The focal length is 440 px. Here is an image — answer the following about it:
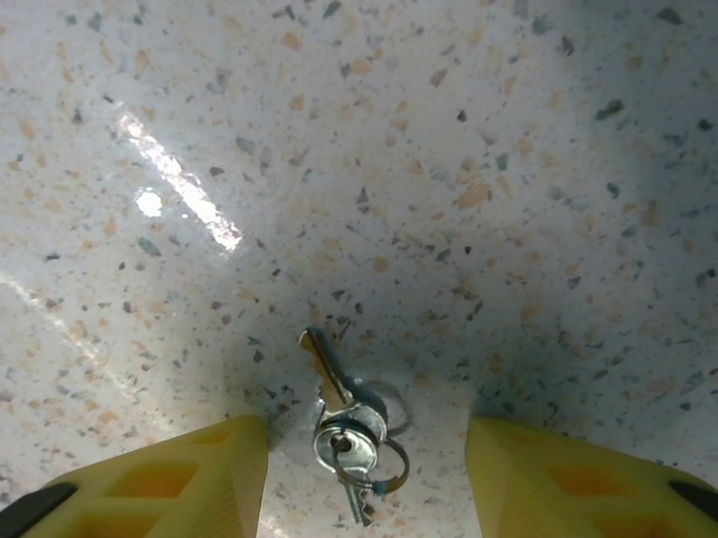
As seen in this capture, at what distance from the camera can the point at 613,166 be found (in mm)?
71

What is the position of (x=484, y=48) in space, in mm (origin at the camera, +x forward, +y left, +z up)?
(66, -19, 34)

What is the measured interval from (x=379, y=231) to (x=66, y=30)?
0.193 feet

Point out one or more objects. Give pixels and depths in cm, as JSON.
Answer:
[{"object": "table", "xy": [471, 168], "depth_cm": 7.2}]

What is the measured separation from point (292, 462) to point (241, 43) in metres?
0.082

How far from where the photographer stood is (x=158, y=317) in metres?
0.085

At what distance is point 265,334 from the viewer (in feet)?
0.279

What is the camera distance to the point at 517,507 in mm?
66

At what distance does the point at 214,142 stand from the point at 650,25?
69mm

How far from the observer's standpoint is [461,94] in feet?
0.225

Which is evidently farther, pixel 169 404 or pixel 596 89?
pixel 169 404

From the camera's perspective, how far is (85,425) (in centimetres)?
9.5

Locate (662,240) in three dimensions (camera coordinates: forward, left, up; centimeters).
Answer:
(7.5, -5.2, 0.6)

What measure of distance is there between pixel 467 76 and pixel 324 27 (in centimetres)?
2.3

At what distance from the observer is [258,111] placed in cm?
7.1

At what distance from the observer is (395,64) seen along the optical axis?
6.8 centimetres

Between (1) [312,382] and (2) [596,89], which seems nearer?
(2) [596,89]
